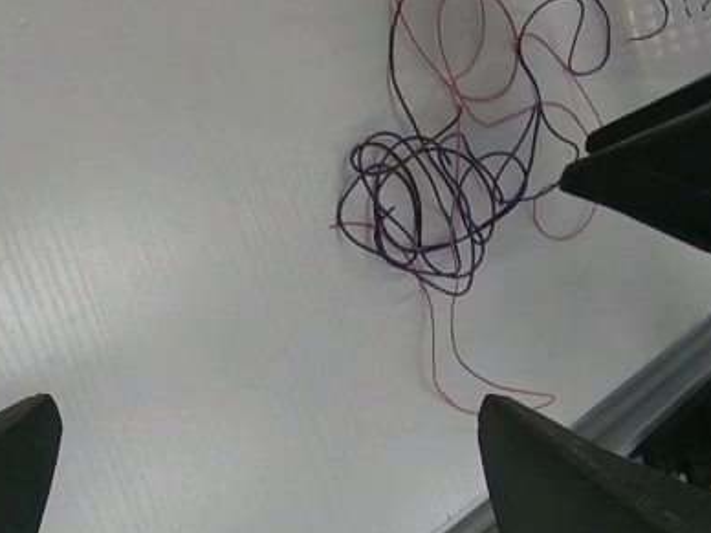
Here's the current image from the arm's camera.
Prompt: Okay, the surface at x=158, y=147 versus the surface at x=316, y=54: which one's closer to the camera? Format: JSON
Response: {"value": "surface at x=158, y=147"}

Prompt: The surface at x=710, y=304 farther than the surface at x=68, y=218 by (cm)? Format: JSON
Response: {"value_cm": 33.8}

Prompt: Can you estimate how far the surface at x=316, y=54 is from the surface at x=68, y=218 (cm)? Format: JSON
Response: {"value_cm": 15.5}

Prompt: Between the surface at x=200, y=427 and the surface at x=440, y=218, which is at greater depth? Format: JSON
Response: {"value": "surface at x=440, y=218"}

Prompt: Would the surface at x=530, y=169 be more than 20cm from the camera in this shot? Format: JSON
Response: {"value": true}

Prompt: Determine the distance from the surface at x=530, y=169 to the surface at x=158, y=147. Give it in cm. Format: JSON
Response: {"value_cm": 25.5}

